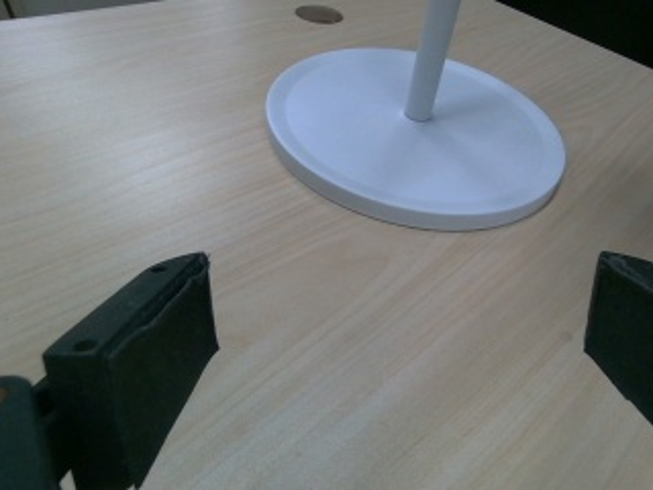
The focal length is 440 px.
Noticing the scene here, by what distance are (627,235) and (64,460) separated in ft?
0.970

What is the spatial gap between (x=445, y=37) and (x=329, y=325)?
0.614 feet

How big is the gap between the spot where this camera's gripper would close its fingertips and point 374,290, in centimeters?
10.2

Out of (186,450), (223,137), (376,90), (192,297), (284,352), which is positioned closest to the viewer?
(192,297)

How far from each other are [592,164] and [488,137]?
0.275ft

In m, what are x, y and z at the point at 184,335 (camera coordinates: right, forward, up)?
(-0.026, 0.082, -0.017)

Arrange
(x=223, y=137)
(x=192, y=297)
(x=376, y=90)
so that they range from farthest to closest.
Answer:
(x=376, y=90)
(x=223, y=137)
(x=192, y=297)

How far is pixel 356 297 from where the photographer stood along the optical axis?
0.210 meters

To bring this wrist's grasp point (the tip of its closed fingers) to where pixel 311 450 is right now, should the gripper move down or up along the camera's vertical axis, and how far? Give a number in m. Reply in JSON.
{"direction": "down", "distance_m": 0.067}

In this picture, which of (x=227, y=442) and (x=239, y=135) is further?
(x=239, y=135)

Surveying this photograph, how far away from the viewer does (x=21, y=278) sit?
20.4 cm

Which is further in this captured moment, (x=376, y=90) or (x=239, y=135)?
(x=376, y=90)

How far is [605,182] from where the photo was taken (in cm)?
29.3

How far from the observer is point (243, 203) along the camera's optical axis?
9.82 inches

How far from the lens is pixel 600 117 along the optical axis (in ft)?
1.180

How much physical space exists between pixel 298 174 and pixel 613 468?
0.207 metres

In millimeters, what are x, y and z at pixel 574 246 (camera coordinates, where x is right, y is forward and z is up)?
(144, 247, -1)

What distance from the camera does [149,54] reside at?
0.358 m

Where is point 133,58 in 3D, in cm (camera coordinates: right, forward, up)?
(-14.8, 35.0, 14.4)

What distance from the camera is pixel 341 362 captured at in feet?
0.612

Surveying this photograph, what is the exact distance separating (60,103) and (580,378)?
1.123 feet

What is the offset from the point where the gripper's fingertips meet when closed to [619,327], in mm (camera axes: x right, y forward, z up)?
(39, -31, -8)

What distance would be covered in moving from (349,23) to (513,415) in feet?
1.308

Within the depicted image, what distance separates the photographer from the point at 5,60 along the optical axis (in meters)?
0.329

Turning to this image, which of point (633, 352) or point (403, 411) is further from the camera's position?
point (403, 411)

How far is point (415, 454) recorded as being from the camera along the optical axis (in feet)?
0.535

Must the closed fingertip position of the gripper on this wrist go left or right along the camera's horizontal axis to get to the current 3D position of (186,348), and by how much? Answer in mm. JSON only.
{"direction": "left", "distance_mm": 43}
